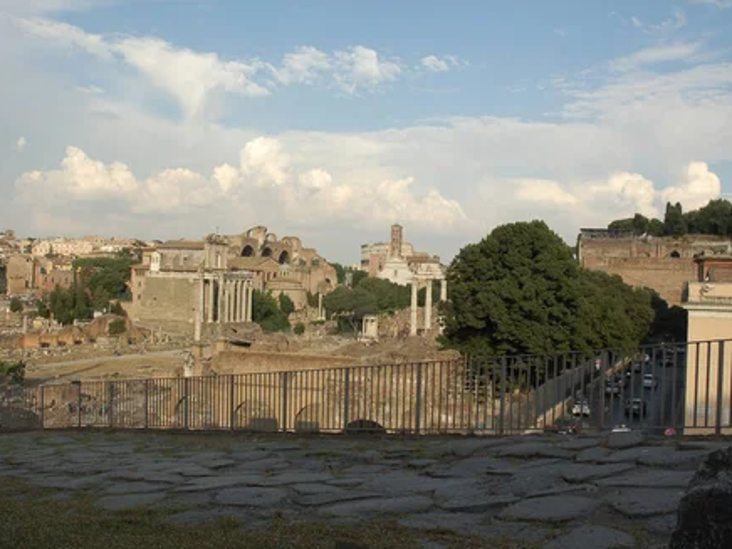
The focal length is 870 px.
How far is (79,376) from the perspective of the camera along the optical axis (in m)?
43.9

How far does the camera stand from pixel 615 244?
246ft

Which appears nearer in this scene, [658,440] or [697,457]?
[697,457]

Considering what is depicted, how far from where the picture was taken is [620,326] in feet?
131

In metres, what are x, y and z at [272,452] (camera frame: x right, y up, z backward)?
(-1.09, -2.09, -10.21)

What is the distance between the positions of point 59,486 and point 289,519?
332cm

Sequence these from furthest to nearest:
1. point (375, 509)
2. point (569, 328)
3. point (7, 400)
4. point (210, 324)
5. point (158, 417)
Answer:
1. point (210, 324)
2. point (569, 328)
3. point (7, 400)
4. point (158, 417)
5. point (375, 509)

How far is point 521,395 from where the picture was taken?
1111 cm

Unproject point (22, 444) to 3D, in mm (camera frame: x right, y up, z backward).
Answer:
(-5388, -2662, -13569)

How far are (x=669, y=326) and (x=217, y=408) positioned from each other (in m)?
43.9

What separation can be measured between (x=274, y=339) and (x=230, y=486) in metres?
35.7

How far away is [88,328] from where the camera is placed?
71.7 m

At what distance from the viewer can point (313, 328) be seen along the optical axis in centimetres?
7851

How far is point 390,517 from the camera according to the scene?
5.84 metres

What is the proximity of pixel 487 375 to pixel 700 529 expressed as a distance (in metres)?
7.91

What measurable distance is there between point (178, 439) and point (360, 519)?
7948 mm

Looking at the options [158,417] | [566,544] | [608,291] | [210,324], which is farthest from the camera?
[210,324]

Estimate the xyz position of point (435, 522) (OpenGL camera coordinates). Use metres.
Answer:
(0.45, -1.60, -5.63)

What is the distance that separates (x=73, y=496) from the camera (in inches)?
297

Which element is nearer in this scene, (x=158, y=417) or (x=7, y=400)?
(x=158, y=417)

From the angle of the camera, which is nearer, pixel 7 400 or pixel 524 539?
pixel 524 539

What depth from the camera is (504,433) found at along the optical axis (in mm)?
10226

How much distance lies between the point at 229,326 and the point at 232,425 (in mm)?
43610
